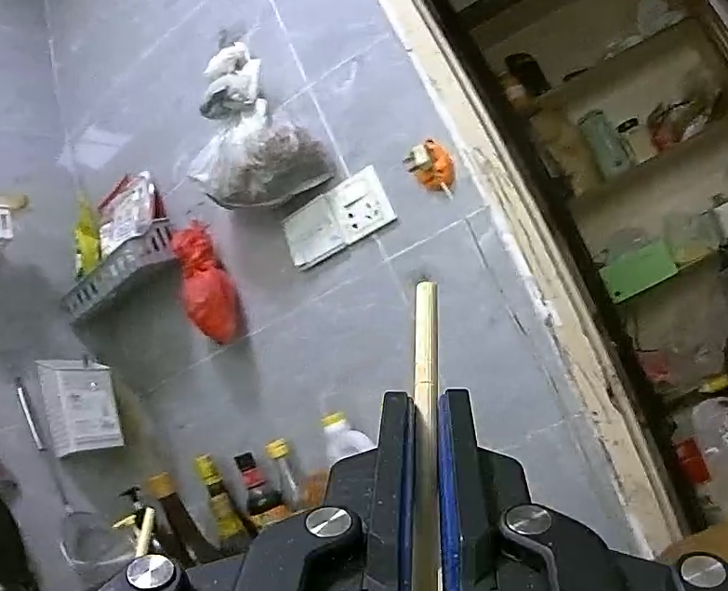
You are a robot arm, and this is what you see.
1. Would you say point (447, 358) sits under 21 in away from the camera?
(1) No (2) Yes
(1) No
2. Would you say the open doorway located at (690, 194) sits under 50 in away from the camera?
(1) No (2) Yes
(1) No
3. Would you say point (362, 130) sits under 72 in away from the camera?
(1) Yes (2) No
(1) Yes
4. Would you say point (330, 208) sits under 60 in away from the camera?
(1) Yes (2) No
(1) Yes
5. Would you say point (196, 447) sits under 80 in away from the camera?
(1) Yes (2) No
(1) Yes
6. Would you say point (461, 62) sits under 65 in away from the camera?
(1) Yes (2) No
(1) Yes
